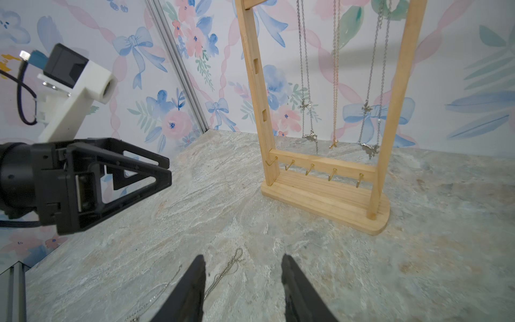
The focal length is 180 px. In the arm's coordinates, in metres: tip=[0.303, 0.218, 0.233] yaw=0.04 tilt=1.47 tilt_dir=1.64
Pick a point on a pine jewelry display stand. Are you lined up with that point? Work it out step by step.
Pine jewelry display stand: pixel (358, 207)
Spot straight below the gripper: below the picture
Error right in the picture ≈ 0.160 m
Error up in the picture ≈ 0.189 m
Picture right, in the arm's axes = (cos(yaw), sin(yaw)) = (cos(0.04), sin(0.04)) = (0.999, 0.040)
Picture up, in the arm's axes = (-sin(yaw), cos(yaw)) = (-0.040, 0.999)
Move = error right × picture right + error up × picture up = 0.160 × (0.999, 0.040) + 0.189 × (-0.040, 0.999) = (0.152, 0.195) m
Target = tip + move = (0.303, 0.218) + (0.152, 0.195) = (0.455, 0.413) m
Length of the move = √(0.152² + 0.195²) = 0.247 m
Lined up (within 0.02 m)? 0.247 ≥ 0.02, so no
